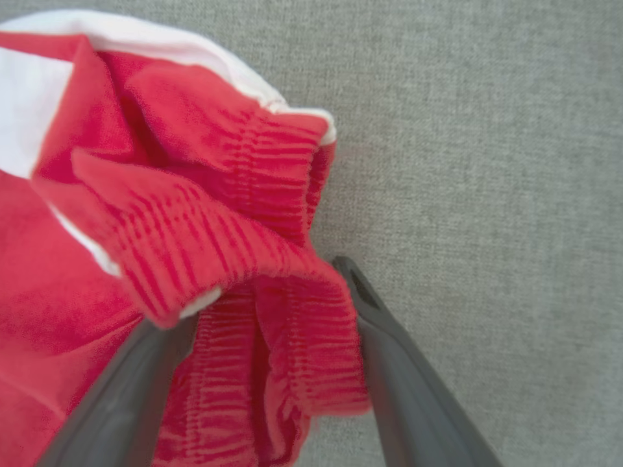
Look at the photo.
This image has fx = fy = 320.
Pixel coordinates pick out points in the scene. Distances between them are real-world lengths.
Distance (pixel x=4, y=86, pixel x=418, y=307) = 13.5cm
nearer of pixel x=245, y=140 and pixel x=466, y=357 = Pixel x=245, y=140
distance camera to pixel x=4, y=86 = 7.7cm
